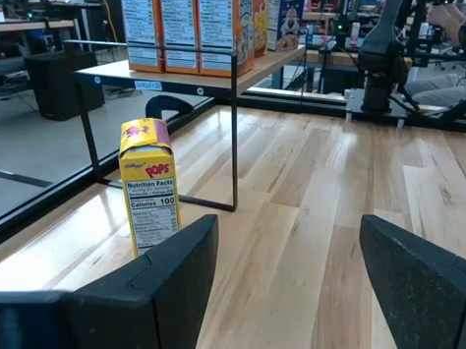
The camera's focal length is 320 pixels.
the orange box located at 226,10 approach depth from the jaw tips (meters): 0.259
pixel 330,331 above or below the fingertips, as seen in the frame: below
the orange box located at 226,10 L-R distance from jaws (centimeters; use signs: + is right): -4.9
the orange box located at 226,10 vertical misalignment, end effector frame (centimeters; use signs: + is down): -10.2
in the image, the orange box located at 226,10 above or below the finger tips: above
